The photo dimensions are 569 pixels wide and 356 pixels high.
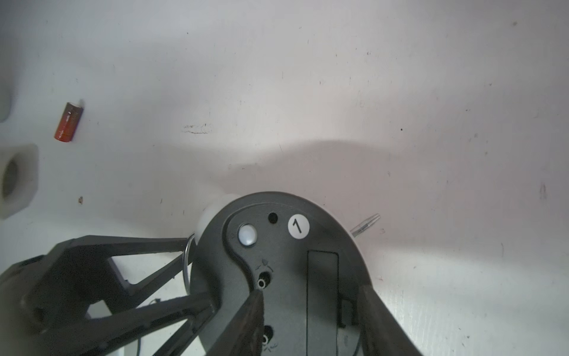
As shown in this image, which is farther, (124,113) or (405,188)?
(124,113)

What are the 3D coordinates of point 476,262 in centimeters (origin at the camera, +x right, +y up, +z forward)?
(11.8, -4.7, 13.0)

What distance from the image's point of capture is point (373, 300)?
81mm

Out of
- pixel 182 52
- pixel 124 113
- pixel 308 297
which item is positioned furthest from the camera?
pixel 124 113

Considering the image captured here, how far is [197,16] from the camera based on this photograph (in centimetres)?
21.2

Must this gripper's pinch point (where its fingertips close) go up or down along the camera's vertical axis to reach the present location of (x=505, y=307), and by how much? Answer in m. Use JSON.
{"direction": "down", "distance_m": 0.021}

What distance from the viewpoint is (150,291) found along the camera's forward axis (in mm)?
161

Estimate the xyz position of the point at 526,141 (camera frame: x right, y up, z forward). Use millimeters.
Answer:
(145, 27, 125)

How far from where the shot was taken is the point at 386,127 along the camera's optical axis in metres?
0.15

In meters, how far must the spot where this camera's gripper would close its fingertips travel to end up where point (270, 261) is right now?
0.03

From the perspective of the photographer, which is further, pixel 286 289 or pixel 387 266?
pixel 387 266

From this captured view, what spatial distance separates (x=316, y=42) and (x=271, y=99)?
5.9 centimetres

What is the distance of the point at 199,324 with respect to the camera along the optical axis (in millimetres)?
123

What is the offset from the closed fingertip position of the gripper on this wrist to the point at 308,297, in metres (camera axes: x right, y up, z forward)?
(0.006, -0.005, 0.011)

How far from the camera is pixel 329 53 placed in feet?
0.55

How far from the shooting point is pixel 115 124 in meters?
0.24

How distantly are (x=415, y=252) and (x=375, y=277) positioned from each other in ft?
0.11

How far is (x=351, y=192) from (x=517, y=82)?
4.84 inches

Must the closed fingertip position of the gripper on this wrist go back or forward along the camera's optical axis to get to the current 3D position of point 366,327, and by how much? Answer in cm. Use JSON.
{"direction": "back", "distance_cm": 1.8}

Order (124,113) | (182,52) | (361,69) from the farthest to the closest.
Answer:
(124,113) > (182,52) > (361,69)

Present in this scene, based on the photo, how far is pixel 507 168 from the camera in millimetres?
127

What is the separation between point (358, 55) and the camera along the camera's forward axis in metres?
0.16

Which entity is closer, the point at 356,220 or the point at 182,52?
the point at 356,220

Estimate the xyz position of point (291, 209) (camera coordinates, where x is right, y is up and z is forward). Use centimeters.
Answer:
(-0.3, -1.2, 10.8)

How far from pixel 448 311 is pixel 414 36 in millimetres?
184

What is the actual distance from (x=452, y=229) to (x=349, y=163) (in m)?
0.08
